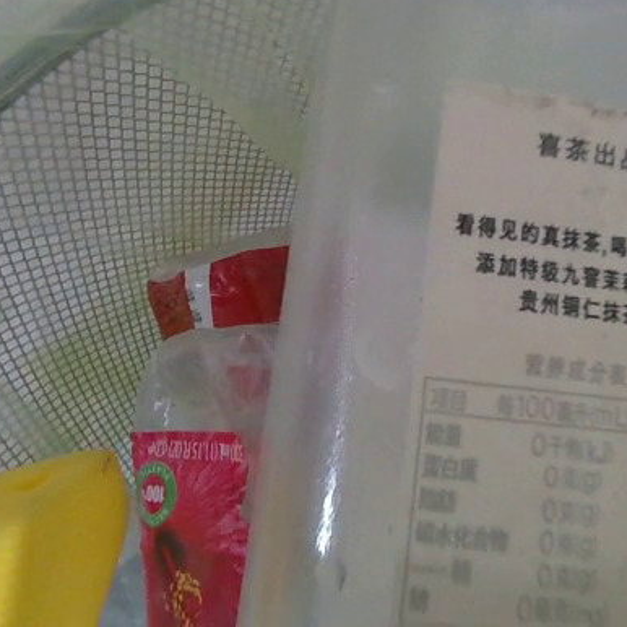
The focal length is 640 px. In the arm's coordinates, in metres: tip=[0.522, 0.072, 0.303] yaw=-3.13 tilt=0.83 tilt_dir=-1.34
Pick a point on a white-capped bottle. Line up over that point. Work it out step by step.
White-capped bottle: pixel (505, 444)
Where the gripper would land: (400, 489)
Gap right in the image ≈ 0.018 m
Gap up in the image ≈ 0.005 m
Image right, in the arm's axes = (cos(yaw), sin(yaw)) = (cos(-3.13), sin(-3.13)) = (-1.000, -0.012)
Image up, in the arm's axes = (-sin(yaw), cos(yaw)) = (0.012, -1.000)
Move = gap right · image right + gap up · image up = 0.018 · (-1.000, -0.012) + 0.005 · (0.012, -1.000) = (-0.018, -0.005) m
Goal = tip + move = (0.522, 0.072) + (-0.018, -0.005) = (0.504, 0.067) m
Length of the move = √((-0.018)² + (-0.005)²) = 0.019 m
Lined up already (within 0.02 m)? 0.019 < 0.02, so yes
